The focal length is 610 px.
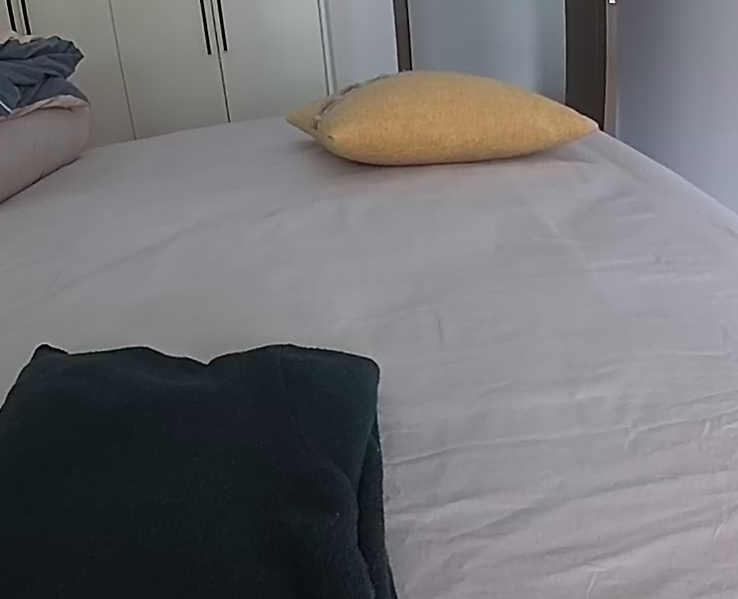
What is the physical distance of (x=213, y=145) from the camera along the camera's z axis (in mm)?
1344

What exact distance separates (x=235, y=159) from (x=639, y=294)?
0.876 meters

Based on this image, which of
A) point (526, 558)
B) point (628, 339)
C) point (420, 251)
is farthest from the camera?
point (420, 251)

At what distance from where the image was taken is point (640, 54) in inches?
85.40

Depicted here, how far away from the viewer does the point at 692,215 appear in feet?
2.273

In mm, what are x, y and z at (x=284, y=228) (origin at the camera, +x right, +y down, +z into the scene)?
(-97, -86, 717)

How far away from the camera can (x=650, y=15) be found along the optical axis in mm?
2041

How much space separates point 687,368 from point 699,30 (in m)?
2.011

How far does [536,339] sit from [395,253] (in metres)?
0.218

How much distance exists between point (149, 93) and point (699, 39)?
2054mm

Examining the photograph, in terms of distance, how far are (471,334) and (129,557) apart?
28.7cm

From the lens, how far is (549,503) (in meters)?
0.274

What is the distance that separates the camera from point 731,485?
272 mm

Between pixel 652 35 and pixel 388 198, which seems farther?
pixel 652 35

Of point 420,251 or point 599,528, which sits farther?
point 420,251

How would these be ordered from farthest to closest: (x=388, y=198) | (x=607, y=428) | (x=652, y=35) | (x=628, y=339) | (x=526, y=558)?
(x=652, y=35), (x=388, y=198), (x=628, y=339), (x=607, y=428), (x=526, y=558)

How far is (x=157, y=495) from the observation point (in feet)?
0.841

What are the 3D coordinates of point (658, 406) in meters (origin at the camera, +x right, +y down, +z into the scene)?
(0.176, 0.055, 0.337)

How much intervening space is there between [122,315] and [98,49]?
2.113 metres

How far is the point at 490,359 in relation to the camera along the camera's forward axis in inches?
15.85

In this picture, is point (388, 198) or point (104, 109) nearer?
point (388, 198)

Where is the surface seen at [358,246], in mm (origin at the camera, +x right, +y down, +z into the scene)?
(-11, -56, 636)

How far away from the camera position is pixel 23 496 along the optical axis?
251mm
